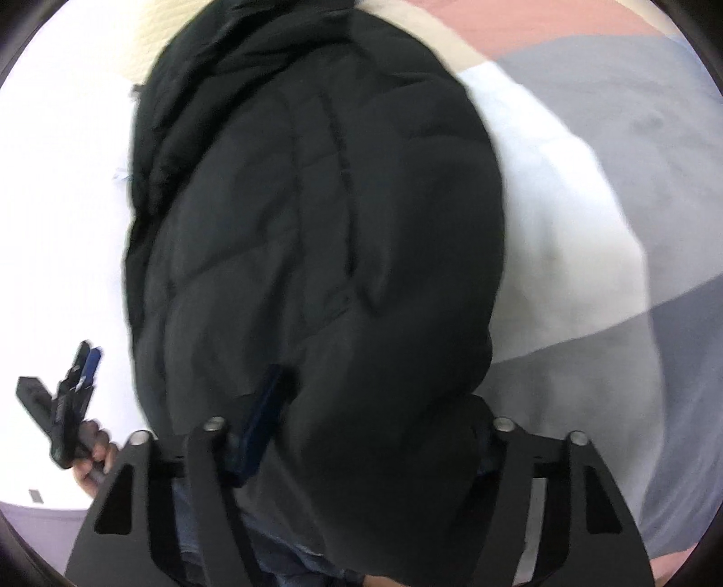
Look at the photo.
What distance separates the jacket at <316, 216> from the camera in m? Return JSON.
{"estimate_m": 0.125}

So how far away from us is point <520, 156> in this picture in m? Return JSON.
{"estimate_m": 0.103}

Determine whether point <216, 454> is positioned farther from the camera than point <307, 253>. Return JSON.
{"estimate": false}

